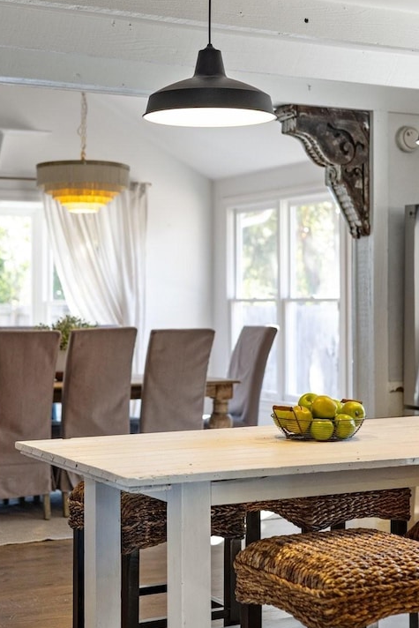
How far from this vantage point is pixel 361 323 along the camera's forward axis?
6197 mm

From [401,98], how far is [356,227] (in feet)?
2.70

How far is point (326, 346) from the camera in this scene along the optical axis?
7.92 meters

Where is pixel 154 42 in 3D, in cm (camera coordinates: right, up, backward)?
(-27, 135, -503)

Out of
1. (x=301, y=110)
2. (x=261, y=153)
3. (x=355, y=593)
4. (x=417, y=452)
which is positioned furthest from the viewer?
(x=261, y=153)

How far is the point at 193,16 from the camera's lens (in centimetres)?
420

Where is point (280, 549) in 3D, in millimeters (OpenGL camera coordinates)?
(176, -580, -2535)

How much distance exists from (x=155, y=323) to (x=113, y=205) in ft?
3.64

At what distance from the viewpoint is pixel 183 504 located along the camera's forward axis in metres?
2.50

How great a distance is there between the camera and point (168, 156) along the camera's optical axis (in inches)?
354

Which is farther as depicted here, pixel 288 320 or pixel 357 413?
pixel 288 320

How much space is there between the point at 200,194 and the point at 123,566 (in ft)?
20.7

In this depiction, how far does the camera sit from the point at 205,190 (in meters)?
9.22

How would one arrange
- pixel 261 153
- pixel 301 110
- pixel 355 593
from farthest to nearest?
pixel 261 153
pixel 301 110
pixel 355 593

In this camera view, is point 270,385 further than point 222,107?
Yes

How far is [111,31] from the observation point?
4.93 m

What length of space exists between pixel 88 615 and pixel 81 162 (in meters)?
4.32

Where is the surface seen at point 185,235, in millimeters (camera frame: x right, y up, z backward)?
(-215, 713, -9158)

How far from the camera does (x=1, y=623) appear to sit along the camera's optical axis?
12.3 ft

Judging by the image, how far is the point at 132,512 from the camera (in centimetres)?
311

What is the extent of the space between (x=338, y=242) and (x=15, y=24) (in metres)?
3.66

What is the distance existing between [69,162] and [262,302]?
8.36 ft

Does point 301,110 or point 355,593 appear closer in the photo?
point 355,593
